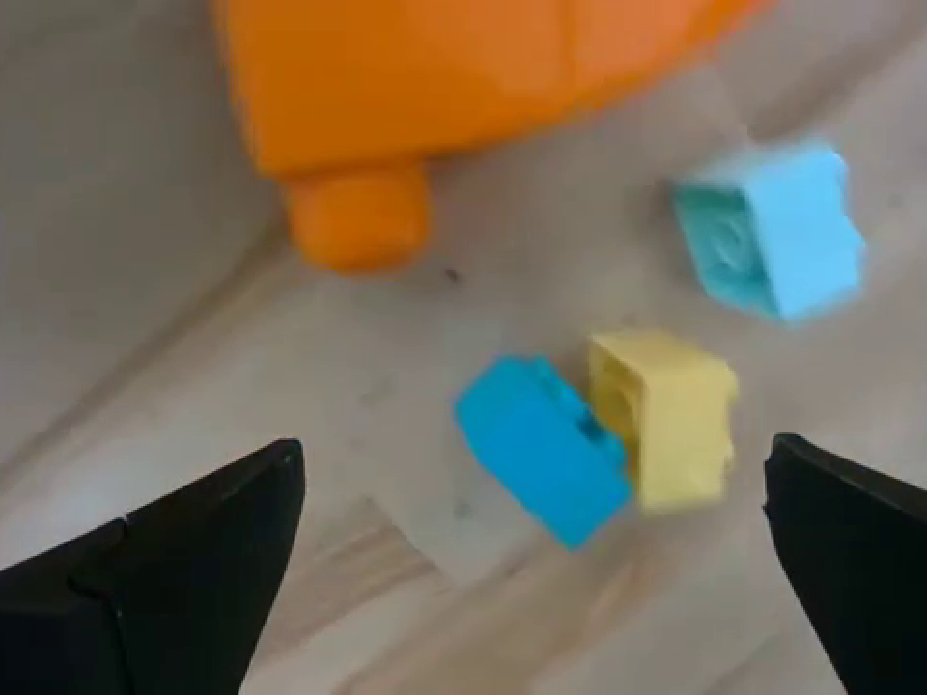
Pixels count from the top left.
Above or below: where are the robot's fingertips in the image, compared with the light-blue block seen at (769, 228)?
below
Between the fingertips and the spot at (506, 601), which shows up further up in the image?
the fingertips
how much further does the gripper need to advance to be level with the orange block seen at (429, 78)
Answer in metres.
0.014
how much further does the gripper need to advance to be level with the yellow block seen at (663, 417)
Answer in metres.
0.021
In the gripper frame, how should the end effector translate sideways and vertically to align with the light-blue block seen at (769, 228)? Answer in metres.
0.047 to the right, then 0.037 up
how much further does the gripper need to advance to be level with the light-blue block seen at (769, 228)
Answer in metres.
0.026
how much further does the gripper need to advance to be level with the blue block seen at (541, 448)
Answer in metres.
0.016
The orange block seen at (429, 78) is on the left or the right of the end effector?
left
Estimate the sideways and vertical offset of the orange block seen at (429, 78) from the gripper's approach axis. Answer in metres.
0.017 to the left, then 0.063 up
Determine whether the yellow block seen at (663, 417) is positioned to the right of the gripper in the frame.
yes
